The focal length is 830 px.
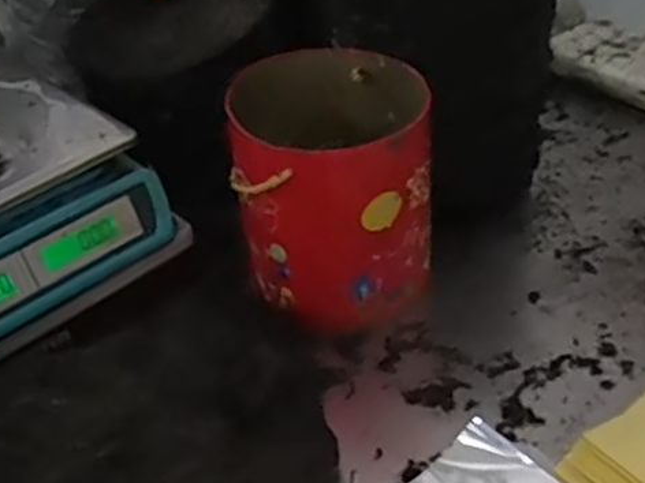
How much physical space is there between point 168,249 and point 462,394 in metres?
0.277

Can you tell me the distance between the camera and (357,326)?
68.6 centimetres

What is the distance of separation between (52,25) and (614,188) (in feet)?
2.439

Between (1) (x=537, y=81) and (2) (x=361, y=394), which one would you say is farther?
(1) (x=537, y=81)

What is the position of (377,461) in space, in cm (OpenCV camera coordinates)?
(4.0, 16.0, 59.6)

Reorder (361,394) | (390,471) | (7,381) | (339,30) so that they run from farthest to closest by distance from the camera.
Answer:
(339,30), (361,394), (390,471), (7,381)

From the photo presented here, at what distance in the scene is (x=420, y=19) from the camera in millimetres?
648

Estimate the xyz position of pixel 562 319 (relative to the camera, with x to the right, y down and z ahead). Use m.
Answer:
(0.202, 0.066, 0.697)

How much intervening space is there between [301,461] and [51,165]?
0.290 meters

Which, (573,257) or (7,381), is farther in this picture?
(573,257)

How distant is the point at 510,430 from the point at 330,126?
1.007ft

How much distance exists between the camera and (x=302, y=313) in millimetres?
689

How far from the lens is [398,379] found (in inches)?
25.88

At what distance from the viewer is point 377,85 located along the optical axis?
714mm

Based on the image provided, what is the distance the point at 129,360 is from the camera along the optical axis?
1.819 feet

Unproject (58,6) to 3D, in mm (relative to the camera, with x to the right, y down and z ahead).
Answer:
(-340, -303, 1066)

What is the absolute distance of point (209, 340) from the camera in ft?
1.961

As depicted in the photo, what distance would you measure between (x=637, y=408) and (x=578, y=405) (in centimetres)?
4.4

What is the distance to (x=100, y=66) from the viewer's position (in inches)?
31.49

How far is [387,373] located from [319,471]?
0.122m

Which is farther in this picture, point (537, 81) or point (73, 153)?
point (537, 81)

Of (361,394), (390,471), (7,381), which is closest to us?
(7,381)

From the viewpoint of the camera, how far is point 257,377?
59.4 centimetres
